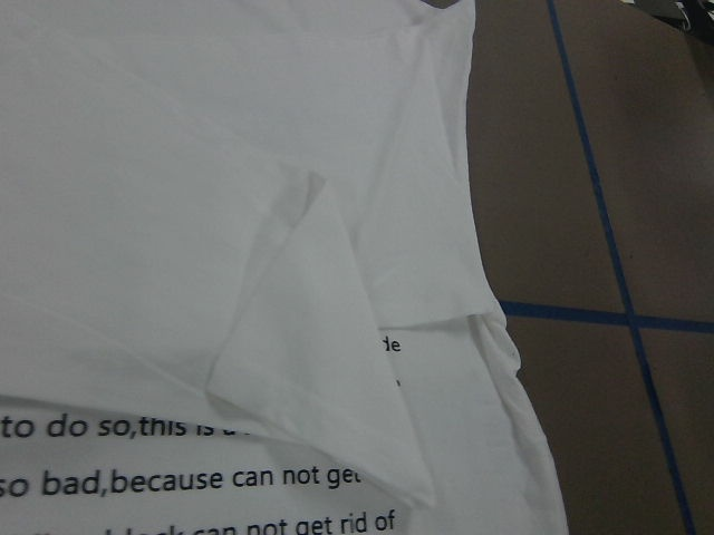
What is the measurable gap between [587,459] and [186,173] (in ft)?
0.986

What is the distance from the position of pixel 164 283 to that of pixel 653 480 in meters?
0.342

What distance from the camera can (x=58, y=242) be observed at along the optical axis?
0.766 feet

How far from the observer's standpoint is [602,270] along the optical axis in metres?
0.411

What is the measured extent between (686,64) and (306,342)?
639 millimetres

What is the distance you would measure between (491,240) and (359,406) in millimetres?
170

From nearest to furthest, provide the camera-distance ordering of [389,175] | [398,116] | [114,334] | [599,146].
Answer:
[114,334] → [389,175] → [398,116] → [599,146]

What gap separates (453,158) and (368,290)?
0.445 feet

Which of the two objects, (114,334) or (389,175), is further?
(389,175)

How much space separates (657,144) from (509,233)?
26.4 cm

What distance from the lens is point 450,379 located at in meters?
0.306

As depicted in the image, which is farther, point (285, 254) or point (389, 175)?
point (389, 175)

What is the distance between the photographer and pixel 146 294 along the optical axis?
0.242 m

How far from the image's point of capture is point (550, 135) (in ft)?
1.456

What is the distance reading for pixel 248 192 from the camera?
289mm

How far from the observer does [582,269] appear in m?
0.400

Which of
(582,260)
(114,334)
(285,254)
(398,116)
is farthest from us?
(582,260)

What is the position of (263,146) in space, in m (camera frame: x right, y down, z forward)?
(-0.055, -0.073, 0.305)

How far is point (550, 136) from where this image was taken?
1.454 feet

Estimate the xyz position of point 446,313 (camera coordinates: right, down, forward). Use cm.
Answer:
(5.5, 2.6, 31.8)

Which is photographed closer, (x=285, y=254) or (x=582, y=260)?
(x=285, y=254)

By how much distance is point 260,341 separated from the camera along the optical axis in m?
0.249

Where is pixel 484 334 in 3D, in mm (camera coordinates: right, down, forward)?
(81, 41, 329)
